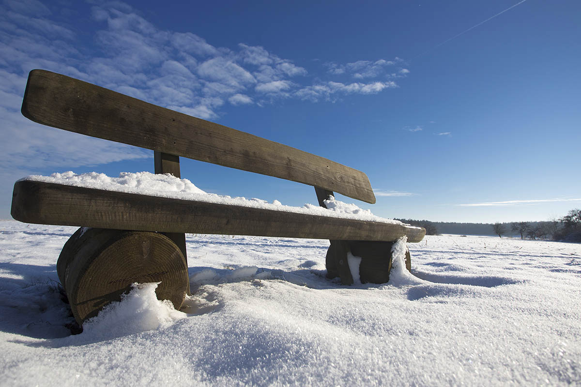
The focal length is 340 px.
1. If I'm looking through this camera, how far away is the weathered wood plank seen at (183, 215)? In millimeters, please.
Estimated at 1094 mm.
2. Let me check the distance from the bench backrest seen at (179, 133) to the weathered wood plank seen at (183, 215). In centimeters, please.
It's about 53.4 cm.
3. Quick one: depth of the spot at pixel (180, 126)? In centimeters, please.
About 149.6 cm.
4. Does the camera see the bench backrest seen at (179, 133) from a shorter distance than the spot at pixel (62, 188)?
No
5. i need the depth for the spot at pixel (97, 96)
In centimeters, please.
I'd estimate 128.9 cm.
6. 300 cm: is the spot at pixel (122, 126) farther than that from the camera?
No
